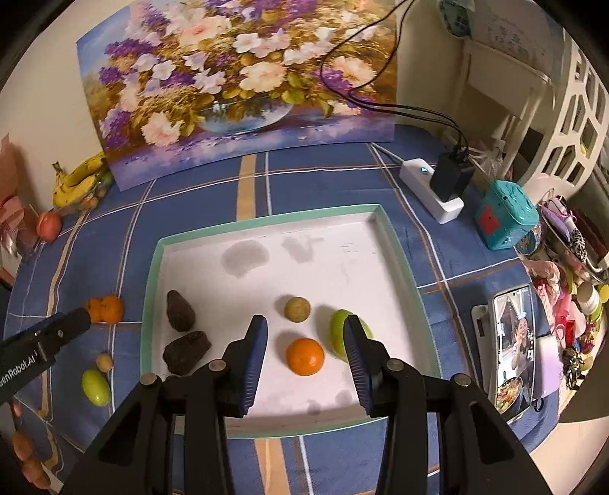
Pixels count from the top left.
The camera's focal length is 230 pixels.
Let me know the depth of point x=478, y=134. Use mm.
approximately 382 mm
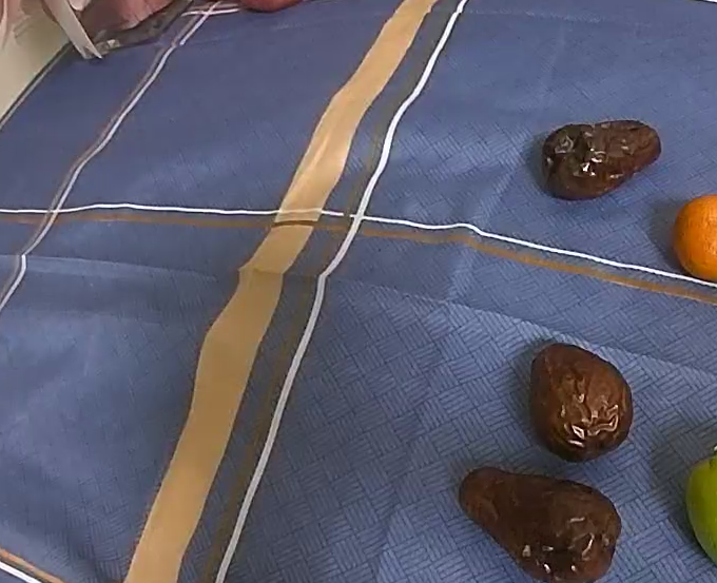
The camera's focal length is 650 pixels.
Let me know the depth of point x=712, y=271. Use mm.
approximately 218 mm
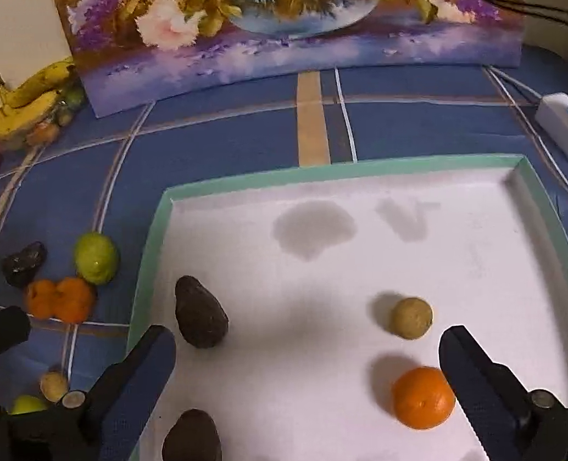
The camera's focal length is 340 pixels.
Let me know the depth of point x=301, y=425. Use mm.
approximately 171 mm
